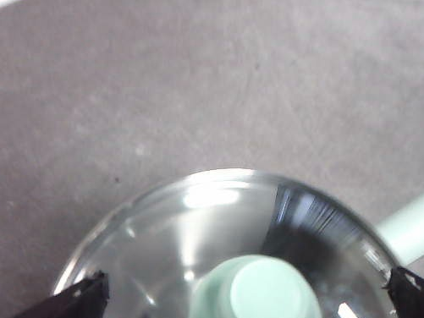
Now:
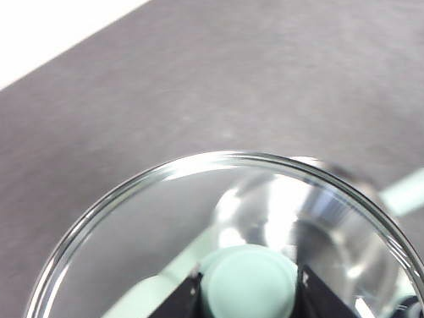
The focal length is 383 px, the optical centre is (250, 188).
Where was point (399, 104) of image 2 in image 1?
[369, 112]
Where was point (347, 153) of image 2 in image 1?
[306, 174]
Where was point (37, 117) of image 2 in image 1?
out of view
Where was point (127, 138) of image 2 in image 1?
out of view
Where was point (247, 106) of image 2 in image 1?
[171, 114]
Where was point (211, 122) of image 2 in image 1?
[118, 134]
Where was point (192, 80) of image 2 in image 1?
[96, 80]
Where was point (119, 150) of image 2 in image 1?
out of view
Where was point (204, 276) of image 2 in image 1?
moved
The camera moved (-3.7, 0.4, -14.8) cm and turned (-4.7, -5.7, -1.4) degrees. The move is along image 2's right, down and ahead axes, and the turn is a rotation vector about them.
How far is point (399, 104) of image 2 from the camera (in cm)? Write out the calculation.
In image 1: (369, 112)
Lens distortion: small
Without the rotation = (369, 112) rotated by (4.7, 5.7, 1.4) degrees = (418, 79)
Parallax in y = 79 - 104 = -25 px
Pixels from centre = 79 - 188 = -109 px
Depth = (focal length × move down - pixels from centre × move ahead) / parallax = (383 × 0.4 - (-109) × (-14.8)) / (-25) = (153.2 - 1613.2) / (-25) = -1460 / (-25) = 58.4 cm
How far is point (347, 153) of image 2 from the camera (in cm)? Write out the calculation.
In image 1: (306, 174)
Lens distortion: small
Without the rotation = (306, 174) rotated by (4.7, 5.7, 1.4) degrees = (347, 144)
Parallax in y = 144 - 153 = -9 px, too small to triangulate
Estimated depth ≈ 53.0 cm
